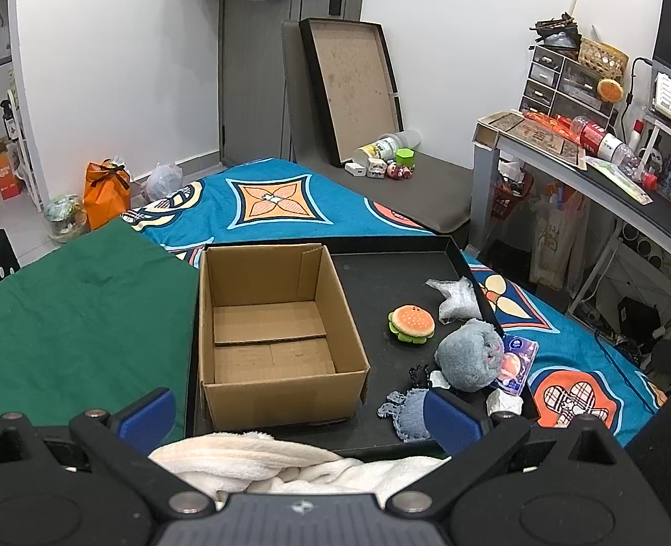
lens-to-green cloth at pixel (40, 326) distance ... 41.8 centimeters
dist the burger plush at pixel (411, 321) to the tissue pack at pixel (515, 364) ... 14.2 centimeters
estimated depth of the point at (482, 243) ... 89.5 centimeters
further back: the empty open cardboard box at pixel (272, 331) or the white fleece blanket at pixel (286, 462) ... The empty open cardboard box
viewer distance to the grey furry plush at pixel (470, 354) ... 39.5 centimeters
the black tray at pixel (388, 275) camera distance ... 56.9 centimeters
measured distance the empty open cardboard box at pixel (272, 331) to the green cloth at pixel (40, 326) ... 34.0 centimeters
